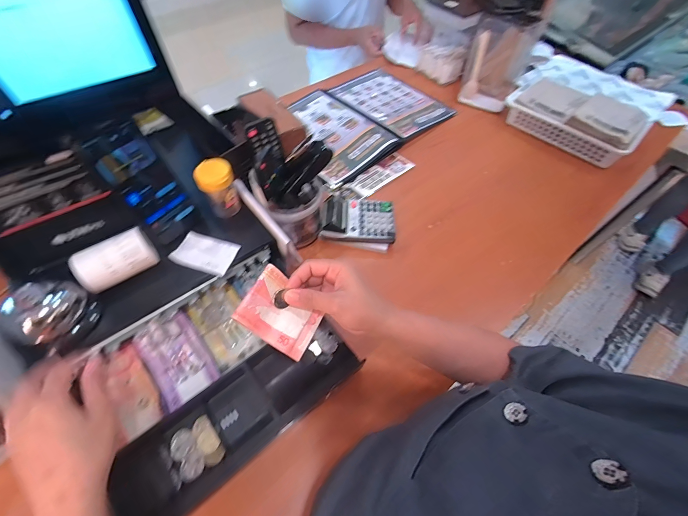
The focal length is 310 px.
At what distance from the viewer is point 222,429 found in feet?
1.238

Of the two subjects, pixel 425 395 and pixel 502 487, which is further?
pixel 425 395

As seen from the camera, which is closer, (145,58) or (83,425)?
(83,425)

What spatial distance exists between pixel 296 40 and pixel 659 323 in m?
2.140

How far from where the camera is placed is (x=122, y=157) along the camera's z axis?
0.373 meters

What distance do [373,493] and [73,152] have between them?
46.3 centimetres

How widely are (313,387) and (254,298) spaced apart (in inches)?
7.35

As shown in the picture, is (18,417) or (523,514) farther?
(18,417)

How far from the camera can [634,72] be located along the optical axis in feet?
3.059

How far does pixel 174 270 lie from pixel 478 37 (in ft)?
2.921

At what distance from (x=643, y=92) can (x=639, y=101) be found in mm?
27

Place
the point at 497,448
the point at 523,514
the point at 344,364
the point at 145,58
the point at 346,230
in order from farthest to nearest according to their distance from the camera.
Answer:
the point at 346,230
the point at 344,364
the point at 145,58
the point at 497,448
the point at 523,514

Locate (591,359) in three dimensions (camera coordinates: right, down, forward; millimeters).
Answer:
(1153, 471, 1424)

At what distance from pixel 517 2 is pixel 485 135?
31.7 centimetres

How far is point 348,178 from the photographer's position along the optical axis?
26.78 inches

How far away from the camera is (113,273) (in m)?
0.389

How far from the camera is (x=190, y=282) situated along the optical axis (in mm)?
451

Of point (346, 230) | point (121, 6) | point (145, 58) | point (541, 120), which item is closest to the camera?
point (121, 6)

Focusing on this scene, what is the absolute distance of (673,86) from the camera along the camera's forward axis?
1013mm

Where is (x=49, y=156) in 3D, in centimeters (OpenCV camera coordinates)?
(-33.1, -11.4, 34.3)

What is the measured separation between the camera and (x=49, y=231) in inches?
14.80

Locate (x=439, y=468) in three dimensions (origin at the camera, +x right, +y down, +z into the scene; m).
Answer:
(0.069, 0.153, 0.221)

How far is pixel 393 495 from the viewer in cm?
22.8
